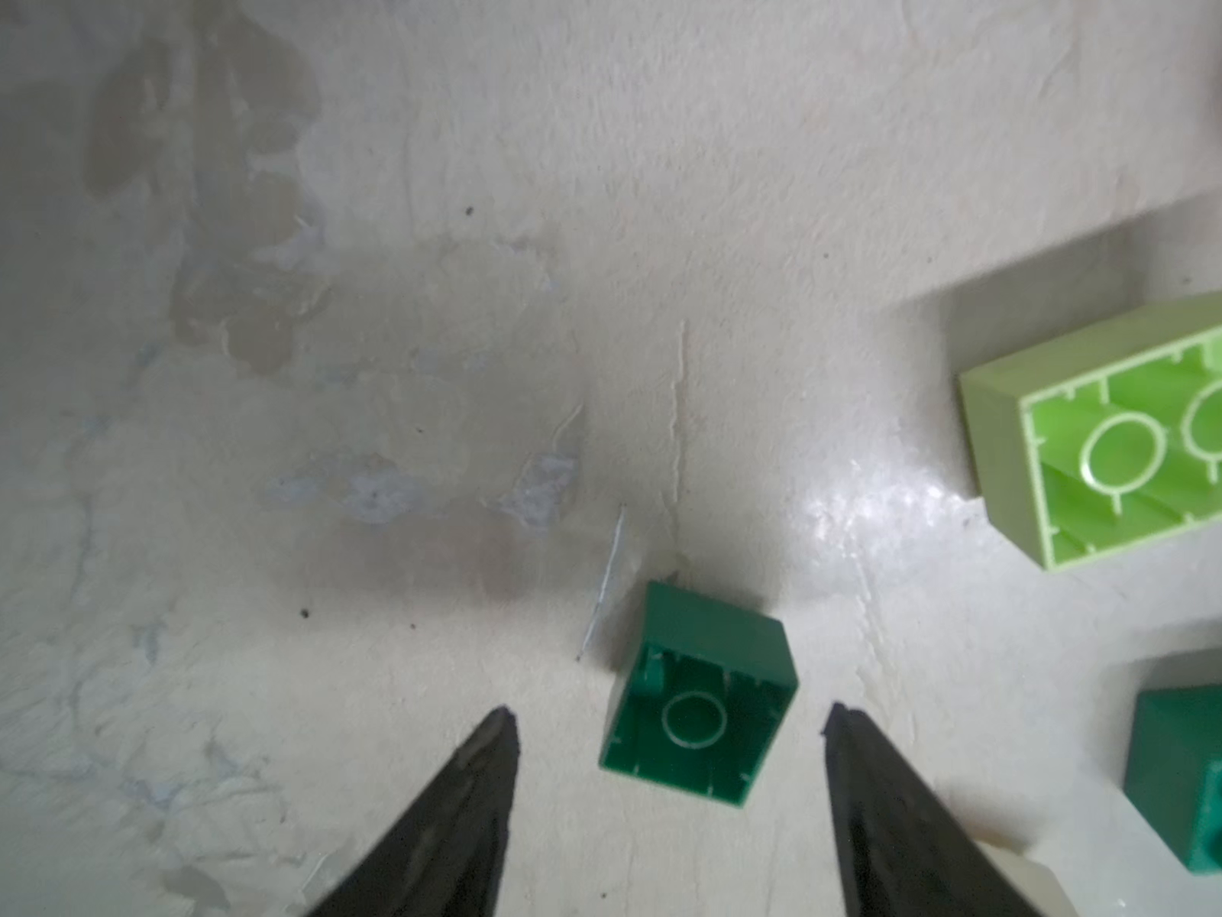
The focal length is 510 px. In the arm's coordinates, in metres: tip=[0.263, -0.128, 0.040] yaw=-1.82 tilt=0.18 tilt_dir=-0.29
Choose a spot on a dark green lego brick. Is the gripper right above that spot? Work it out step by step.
Dark green lego brick: at (714, 679)
Spot straight below the gripper: (683, 715)
Error right in the image ~ 0.007 m
Error up in the image ~ 0.007 m
Image right, in the arm's axes = (cos(yaw), sin(yaw)) = (cos(-1.82), sin(-1.82)) = (-0.247, -0.969)
Image up, in the arm's axes = (-sin(yaw), cos(yaw)) = (0.969, -0.247)
Move = error right * image right + error up * image up = 0.007 * (-0.247, -0.969) + 0.007 * (0.969, -0.247) = (0.005, -0.009) m
Goal = tip + move = (0.263, -0.128) + (0.005, -0.009) = (0.268, -0.137) m
Distance to move = sqrt(0.005**2 + (-0.009)**2) = 0.010 m
Lined up (within 0.02 m)? 0.010 < 0.02, so yes
